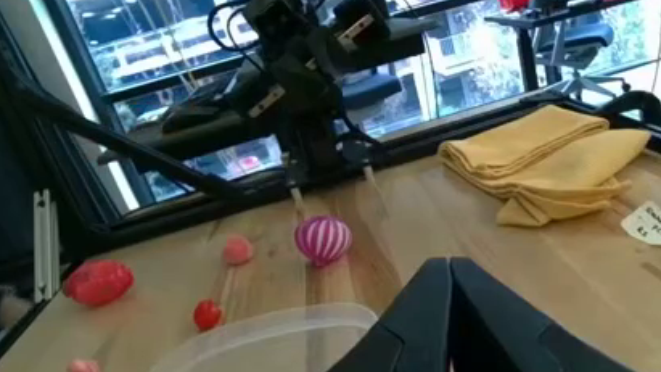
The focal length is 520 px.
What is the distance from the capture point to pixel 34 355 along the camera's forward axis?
0.538m

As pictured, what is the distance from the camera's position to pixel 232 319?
1.598 feet

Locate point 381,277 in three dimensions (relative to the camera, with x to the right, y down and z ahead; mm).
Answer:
(48, 84, 475)

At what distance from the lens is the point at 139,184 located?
0.884 m

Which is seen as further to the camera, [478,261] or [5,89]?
[5,89]

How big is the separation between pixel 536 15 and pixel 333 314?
9.590ft

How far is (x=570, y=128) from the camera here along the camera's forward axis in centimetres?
62.5

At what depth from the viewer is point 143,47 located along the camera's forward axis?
3487 millimetres

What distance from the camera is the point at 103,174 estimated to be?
859mm

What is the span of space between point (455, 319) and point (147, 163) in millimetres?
735

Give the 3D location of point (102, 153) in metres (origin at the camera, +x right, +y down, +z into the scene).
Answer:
(-0.336, -0.048, 0.831)

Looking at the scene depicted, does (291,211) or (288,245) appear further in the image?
(291,211)

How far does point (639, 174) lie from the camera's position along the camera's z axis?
0.501 m

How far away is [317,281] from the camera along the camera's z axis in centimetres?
50.5

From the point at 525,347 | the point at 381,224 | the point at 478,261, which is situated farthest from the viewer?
the point at 381,224

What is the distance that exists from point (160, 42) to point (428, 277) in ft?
12.042

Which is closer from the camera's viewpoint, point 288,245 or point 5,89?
point 288,245

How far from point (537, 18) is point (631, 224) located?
8.877 feet

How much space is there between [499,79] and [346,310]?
347.8 centimetres

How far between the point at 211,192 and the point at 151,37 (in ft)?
9.881

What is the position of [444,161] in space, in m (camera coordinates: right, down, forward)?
(0.156, -0.032, 0.694)

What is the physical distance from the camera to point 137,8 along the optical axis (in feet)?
11.265

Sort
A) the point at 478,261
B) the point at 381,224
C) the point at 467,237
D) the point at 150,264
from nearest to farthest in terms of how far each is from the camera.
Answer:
the point at 478,261, the point at 467,237, the point at 381,224, the point at 150,264
